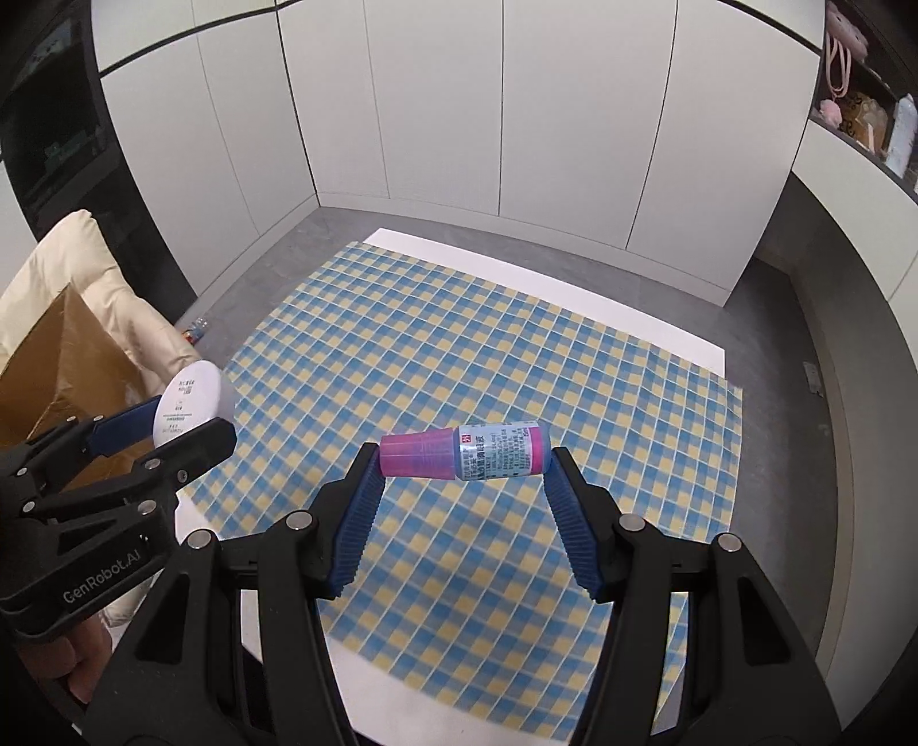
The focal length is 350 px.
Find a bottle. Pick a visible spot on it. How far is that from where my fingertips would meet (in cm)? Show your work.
Where the fingertips would meet: at (463, 459), depth ≈ 12.9 cm
Bottle: at (511, 449), depth ≈ 11.2 cm
Ahead = object depth - fingertip depth = 11.2 - 12.9 = -1.7 cm
Right of the fingertips ≈ 1.5 cm
Down from the fingertips ≈ -0.8 cm
Distance = √(ahead² + right² + down²) = √((-1.7)² + 1.5² + (-0.8)²) = 2.4 cm
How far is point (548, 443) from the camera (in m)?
0.113
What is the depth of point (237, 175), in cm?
101.4
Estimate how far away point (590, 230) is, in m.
1.106
